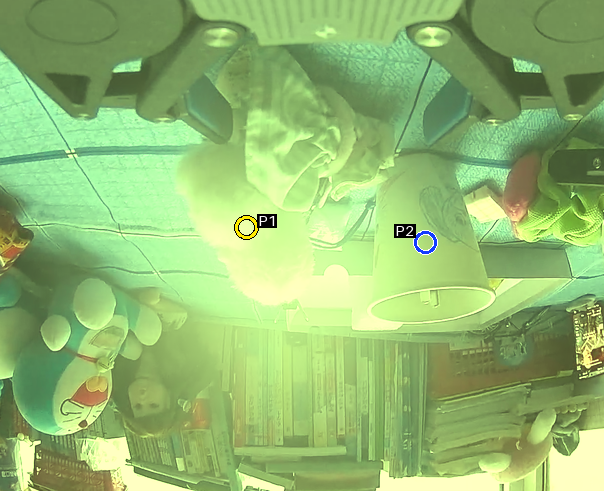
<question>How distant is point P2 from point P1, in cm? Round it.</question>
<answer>about 9cm</answer>
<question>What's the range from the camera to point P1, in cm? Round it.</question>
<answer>about 15cm</answer>
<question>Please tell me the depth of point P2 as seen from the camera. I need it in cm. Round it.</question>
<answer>about 18cm</answer>
